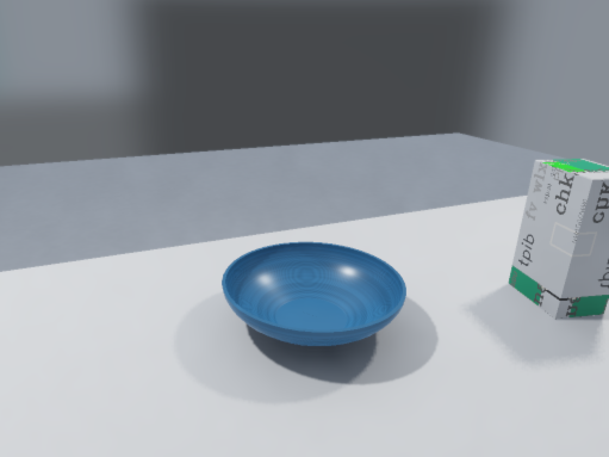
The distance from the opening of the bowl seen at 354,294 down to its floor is 3.9 centimeters.
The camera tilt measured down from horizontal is 22°.
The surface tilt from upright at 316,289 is 64°.
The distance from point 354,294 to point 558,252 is 18.3 centimeters.
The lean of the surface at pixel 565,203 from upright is 0°.
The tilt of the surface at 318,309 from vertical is 90°.
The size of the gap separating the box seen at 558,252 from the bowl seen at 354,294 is 14.1 centimeters.
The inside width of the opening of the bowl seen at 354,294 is 15.0 centimeters.
